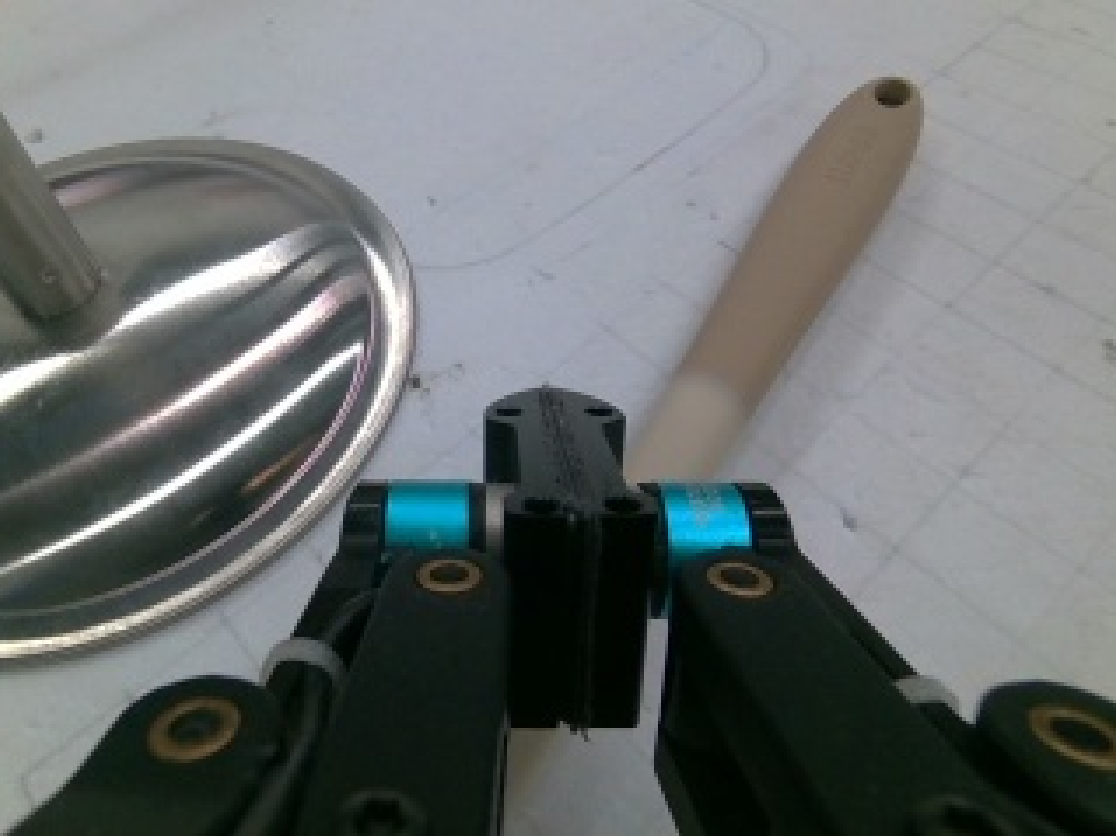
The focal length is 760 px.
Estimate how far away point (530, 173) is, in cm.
20.1
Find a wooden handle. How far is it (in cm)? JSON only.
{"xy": [781, 264], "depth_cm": 15.6}
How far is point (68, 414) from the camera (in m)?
0.158
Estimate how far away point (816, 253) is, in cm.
15.9
